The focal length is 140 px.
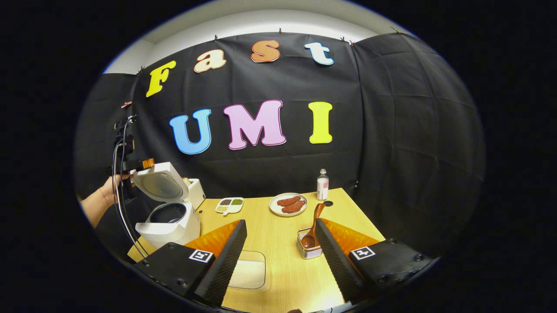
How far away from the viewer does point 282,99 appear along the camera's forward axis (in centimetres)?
78.3

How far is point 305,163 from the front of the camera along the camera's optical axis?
2.948ft

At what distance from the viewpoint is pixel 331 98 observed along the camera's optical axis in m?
0.807

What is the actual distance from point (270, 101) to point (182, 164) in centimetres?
76.9

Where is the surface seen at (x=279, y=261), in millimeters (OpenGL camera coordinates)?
(0, -387, -342)

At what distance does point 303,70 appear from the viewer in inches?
29.17

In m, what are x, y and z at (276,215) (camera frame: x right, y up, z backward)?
(-0.011, -0.306, -0.622)

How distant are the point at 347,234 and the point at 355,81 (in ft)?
3.749

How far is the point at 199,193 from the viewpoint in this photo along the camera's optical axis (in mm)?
755

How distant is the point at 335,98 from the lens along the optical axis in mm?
807

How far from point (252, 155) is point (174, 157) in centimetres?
58.6

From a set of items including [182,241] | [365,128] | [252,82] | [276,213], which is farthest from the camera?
[365,128]

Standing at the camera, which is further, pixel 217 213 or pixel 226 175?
pixel 226 175

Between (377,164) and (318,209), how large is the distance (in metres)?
0.680

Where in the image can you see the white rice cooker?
(167, 219)

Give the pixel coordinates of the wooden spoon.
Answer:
(314, 226)

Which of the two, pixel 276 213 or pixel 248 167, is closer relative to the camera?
pixel 276 213

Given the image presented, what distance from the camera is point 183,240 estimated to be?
0.991 ft

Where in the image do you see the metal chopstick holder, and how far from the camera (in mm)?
(309, 251), 322 mm

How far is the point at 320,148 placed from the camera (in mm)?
884

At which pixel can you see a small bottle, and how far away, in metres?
(322,184), 0.664 metres

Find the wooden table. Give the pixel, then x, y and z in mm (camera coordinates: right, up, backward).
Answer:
(278, 230), at (-2, -339, -515)
